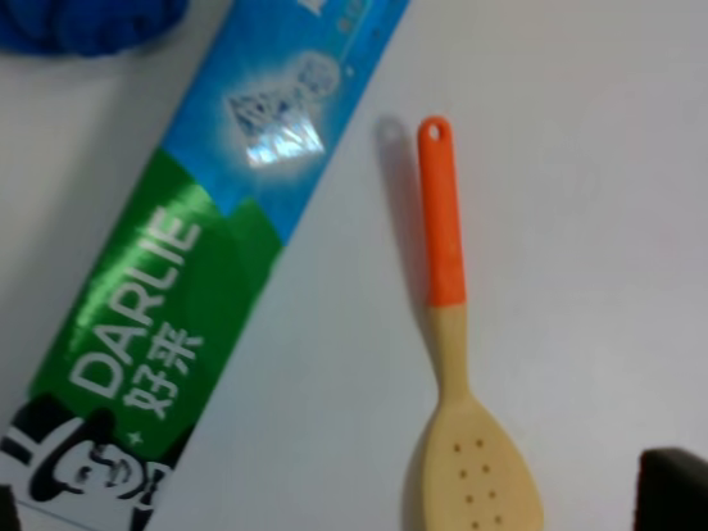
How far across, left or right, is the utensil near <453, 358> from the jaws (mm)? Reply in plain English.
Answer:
The side-to-side move that centers the gripper on the utensil near <453, 358> is 57 millimeters to the right.
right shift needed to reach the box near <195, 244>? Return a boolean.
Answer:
false
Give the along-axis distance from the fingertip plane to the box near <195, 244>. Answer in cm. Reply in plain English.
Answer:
The gripper's remaining advance to be level with the box near <195, 244> is 14.1 centimeters.
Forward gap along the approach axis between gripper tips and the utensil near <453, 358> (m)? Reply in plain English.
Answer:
The approach-axis offset between the TCP and the utensil near <453, 358> is 0.175 meters.
